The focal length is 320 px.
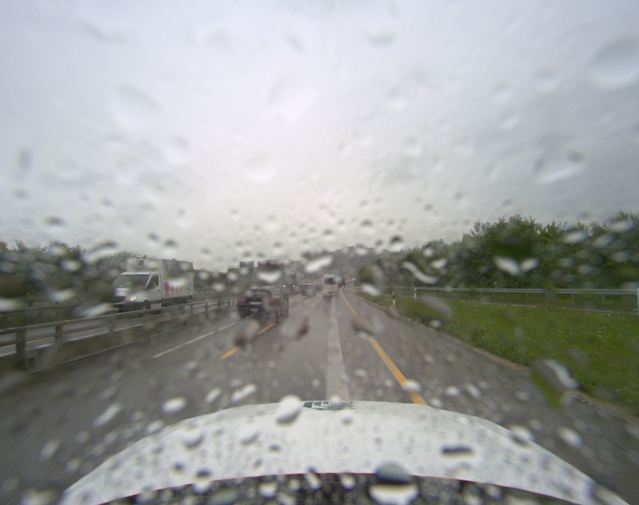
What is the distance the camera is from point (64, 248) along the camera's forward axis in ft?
154

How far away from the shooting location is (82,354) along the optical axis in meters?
6.69

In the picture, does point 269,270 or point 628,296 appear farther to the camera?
point 628,296

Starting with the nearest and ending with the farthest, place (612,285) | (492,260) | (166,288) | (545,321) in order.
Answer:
1. (545,321)
2. (166,288)
3. (612,285)
4. (492,260)

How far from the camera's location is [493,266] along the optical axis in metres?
34.4

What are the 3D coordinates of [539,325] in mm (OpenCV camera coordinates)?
(7113, 2332, 9845)

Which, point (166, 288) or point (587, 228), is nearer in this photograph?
point (166, 288)

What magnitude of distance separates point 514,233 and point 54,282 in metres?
57.3

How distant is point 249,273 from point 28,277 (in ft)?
140

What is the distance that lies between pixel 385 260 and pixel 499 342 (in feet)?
242

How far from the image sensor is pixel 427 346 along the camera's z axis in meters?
7.10

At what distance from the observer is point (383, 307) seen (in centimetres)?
1936

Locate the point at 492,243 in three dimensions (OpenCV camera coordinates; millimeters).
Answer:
(18772, -854, 33954)

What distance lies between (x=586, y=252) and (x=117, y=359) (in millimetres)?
29351

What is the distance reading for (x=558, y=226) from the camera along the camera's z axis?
27090mm

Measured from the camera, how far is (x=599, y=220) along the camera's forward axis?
22.5m

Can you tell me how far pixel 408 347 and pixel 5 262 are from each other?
48.4 metres

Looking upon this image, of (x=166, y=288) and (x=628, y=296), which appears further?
(x=628, y=296)

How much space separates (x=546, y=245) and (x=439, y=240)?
133ft

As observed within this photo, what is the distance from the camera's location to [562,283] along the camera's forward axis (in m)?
25.8

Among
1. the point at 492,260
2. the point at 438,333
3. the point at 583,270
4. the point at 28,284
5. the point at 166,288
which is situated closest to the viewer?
the point at 438,333

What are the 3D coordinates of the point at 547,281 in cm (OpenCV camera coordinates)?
(1977, 249, 2679)

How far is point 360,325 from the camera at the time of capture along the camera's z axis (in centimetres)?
1108
